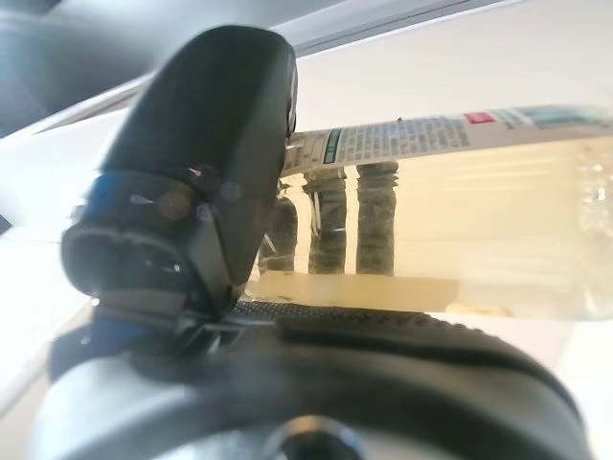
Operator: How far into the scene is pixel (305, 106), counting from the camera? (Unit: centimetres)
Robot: Maybe 33 cm.
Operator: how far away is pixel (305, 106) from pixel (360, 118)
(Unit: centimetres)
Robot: approx 6 cm
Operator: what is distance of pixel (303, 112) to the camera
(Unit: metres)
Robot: Estimated at 0.33 m.
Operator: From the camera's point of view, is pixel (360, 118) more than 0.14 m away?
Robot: yes
